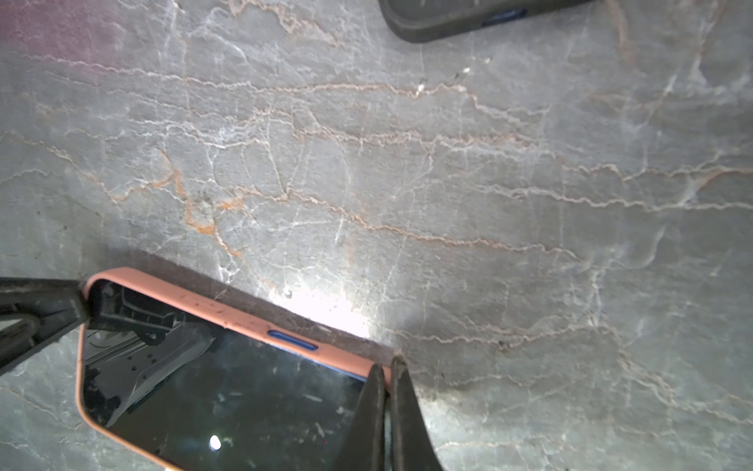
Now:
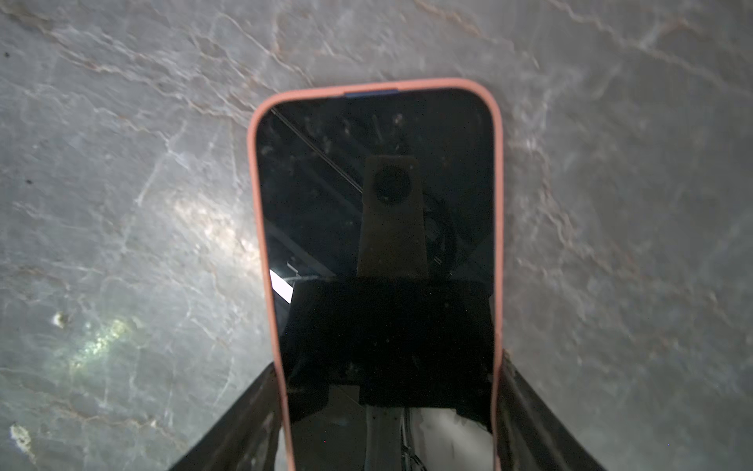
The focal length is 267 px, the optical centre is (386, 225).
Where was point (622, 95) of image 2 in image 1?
[677, 253]
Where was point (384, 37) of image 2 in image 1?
[427, 276]
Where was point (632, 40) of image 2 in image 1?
[668, 203]
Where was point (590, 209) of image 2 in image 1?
[682, 364]
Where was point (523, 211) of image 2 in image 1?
[607, 381]
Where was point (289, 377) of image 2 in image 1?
moved
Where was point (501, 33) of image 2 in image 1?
[528, 241]
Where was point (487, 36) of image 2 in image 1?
[516, 247]
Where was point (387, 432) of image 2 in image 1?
out of view
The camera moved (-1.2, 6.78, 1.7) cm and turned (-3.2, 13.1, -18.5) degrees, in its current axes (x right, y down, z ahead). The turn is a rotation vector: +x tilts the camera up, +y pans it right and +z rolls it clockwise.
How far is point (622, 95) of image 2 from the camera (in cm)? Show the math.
Same point in image 1: (677, 253)
Lens distortion: small, but non-square pixels can throw off triangulation
Depth ≈ 8.5 cm
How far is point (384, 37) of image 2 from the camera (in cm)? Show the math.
Same point in image 1: (427, 276)
Lens distortion: small, but non-square pixels can throw off triangulation
Depth ≈ 8.3 cm
